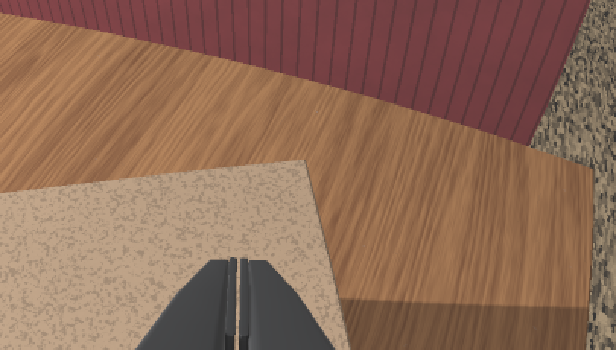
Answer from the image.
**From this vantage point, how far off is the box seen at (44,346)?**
151 millimeters

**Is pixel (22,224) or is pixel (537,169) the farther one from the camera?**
Pixel (537,169)

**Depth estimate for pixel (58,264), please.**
170 millimeters

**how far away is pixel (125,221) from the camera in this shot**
183 millimeters

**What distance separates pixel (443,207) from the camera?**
324 millimeters

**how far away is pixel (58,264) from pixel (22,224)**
23 millimeters

